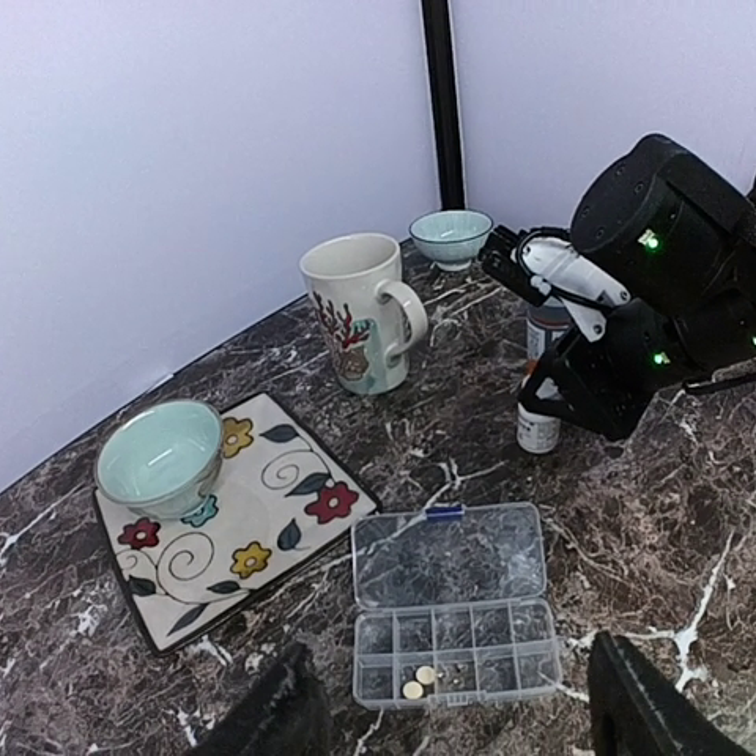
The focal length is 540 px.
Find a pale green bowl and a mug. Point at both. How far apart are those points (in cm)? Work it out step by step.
Pale green bowl: at (161, 460), depth: about 42.3 cm
Mug: at (370, 315), depth: about 47.2 cm
Difference across the image: about 22.2 cm
Depth difference = 47.2 - 42.3 = 4.9 cm
Total distance = sqrt(difference across the image^2 + depth difference^2) = sqrt(22.2^2 + 4.9^2) = 22.7 cm
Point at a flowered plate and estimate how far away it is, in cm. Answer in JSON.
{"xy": [287, 500], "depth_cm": 42.3}
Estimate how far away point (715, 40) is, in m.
0.490
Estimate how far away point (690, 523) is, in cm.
37.7
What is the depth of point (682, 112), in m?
0.574
